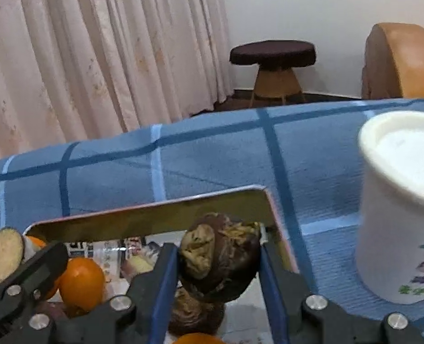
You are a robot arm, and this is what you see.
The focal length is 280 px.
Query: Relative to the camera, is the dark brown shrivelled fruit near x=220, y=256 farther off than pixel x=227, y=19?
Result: no
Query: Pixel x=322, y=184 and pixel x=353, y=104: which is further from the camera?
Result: pixel x=353, y=104
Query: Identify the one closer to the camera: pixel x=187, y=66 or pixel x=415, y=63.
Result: pixel x=415, y=63
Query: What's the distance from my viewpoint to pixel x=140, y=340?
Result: 0.063 metres
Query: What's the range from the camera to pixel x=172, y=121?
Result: 1.890 metres
